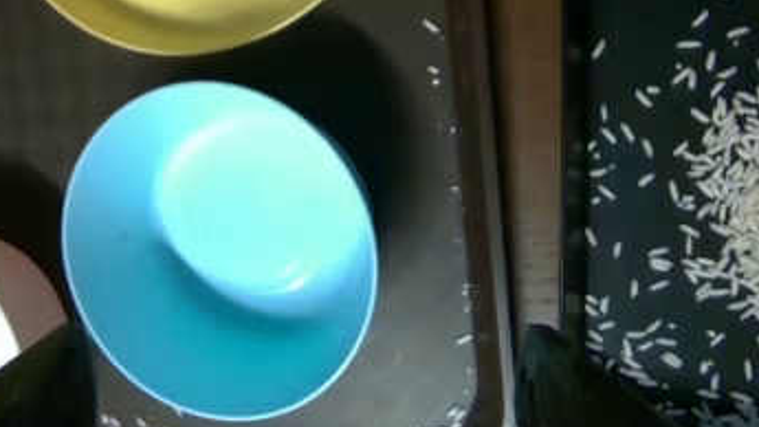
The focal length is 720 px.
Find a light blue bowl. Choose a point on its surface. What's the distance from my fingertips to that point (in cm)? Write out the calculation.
Where the fingertips would meet: at (295, 386), depth ≈ 9.5 cm
Light blue bowl: at (218, 225), depth ≈ 29.3 cm
Ahead = object depth - fingertip depth = 29.3 - 9.5 = 19.8 cm
Right of the fingertips ≈ -3.2 cm
Down from the fingertips ≈ 0.7 cm
Distance = √(ahead² + right² + down²) = √(19.8² + (-3.2)² + 0.7²) = 20.1 cm
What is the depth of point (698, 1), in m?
0.232
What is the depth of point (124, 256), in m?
0.289
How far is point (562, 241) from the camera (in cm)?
25.2
